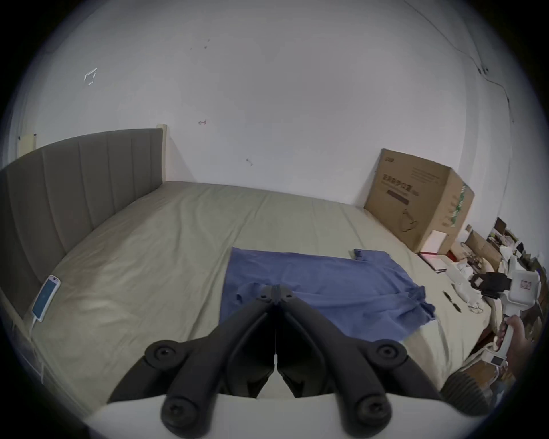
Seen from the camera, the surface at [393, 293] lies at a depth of 387 mm.
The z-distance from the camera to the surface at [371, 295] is 377 mm.
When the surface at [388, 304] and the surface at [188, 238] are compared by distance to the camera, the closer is the surface at [388, 304].
